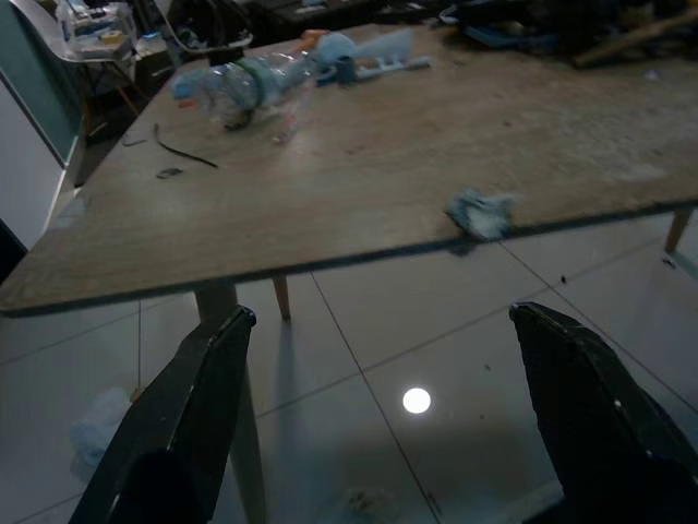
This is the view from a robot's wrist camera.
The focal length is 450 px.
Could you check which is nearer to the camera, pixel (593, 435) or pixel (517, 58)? pixel (593, 435)
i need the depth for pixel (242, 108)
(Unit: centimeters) approx. 58.5 cm
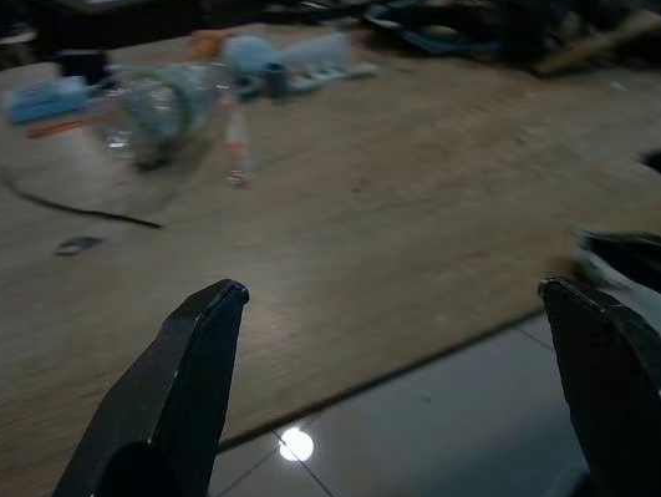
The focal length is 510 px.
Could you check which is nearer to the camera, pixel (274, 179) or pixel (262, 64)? pixel (274, 179)
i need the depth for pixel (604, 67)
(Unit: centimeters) approx. 57.6 cm
